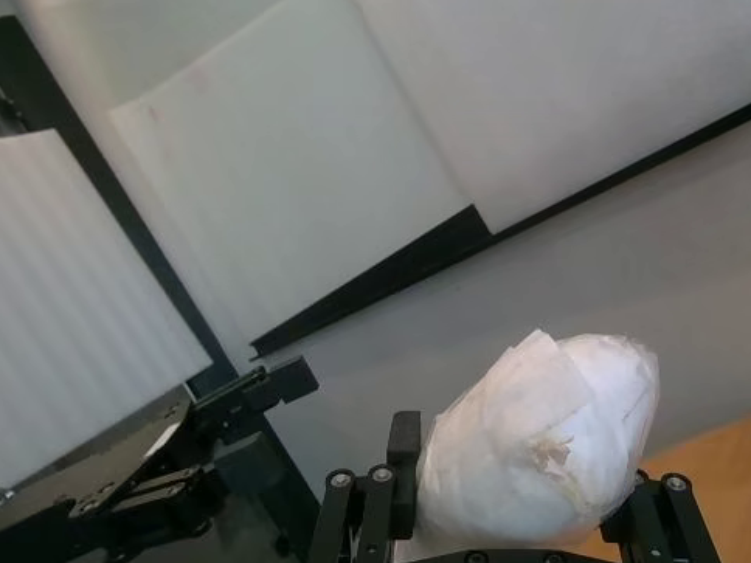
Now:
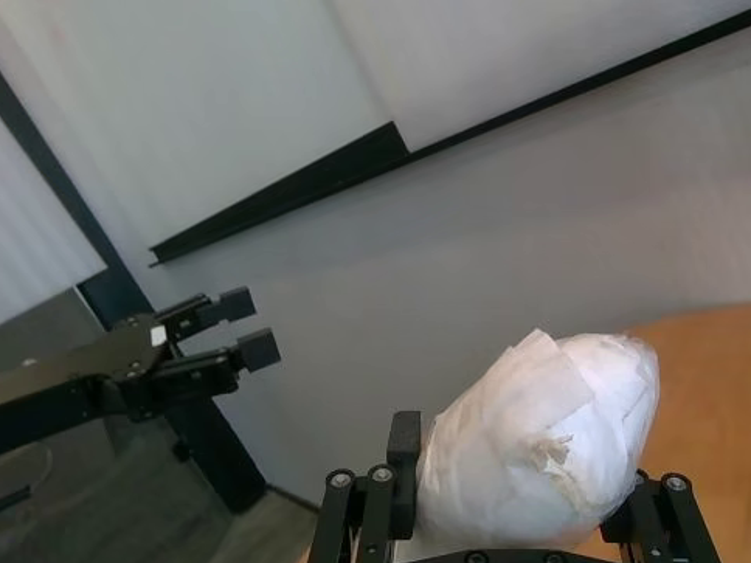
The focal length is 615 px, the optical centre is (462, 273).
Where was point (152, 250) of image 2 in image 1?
[253, 345]
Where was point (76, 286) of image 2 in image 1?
[185, 382]
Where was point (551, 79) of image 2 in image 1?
[637, 147]
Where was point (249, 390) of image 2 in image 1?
hidden
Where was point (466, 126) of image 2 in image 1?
[549, 203]
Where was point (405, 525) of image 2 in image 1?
on the gripper
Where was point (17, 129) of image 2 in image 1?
[138, 239]
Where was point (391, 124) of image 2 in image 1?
[472, 207]
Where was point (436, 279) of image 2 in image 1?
hidden
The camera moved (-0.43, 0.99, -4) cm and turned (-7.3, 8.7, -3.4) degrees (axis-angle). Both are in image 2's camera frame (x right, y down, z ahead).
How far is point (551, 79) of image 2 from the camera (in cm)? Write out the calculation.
Same point in image 1: (637, 147)
Lens distortion: small
Corrected for the turn = (637, 147) rotated by (7.3, -8.7, 3.4) degrees = (553, 76)
Shift in y = 76 - 79 = -3 px, too small to triangulate
Depth by eye ≈ 56.9 cm
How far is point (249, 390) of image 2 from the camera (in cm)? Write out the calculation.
Same point in image 1: hidden, so can't triangulate
Depth by eye ≈ 193.3 cm
